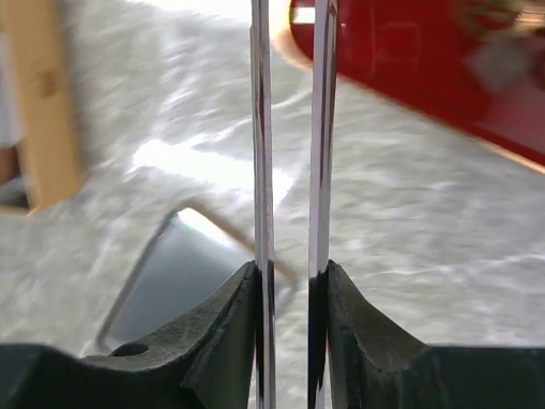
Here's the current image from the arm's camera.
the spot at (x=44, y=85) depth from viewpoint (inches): 12.5
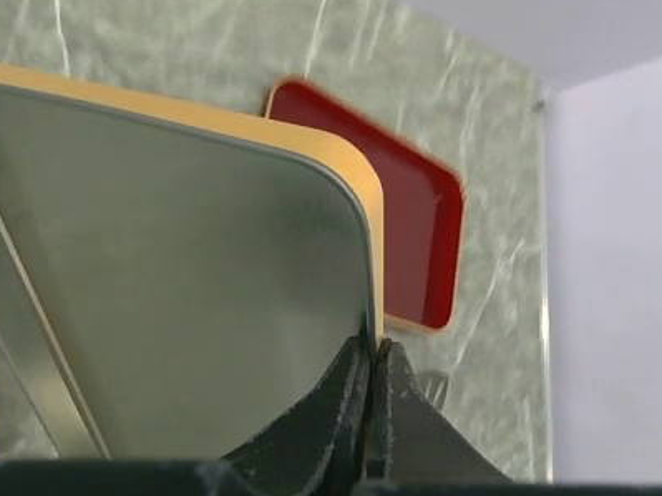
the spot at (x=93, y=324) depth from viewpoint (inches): 7.4
